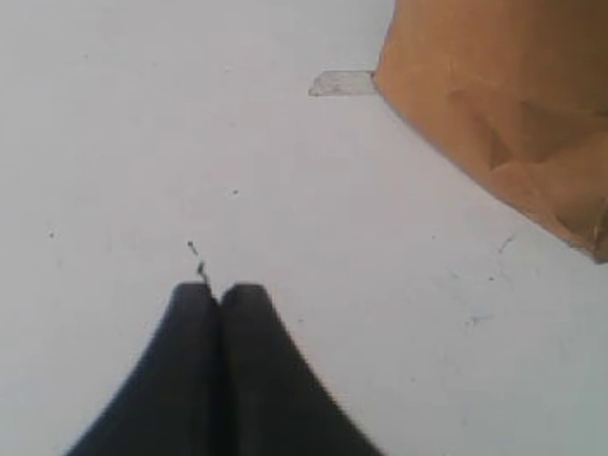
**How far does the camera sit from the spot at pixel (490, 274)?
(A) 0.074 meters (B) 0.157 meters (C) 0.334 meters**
C

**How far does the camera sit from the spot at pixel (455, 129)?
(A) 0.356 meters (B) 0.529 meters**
A

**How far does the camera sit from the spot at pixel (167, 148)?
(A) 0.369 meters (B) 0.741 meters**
A

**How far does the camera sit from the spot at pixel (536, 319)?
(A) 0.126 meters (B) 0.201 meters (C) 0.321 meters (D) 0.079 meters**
C

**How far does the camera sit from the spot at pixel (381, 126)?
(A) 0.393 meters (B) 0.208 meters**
A

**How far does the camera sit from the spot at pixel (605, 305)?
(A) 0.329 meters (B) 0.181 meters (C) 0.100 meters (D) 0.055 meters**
A

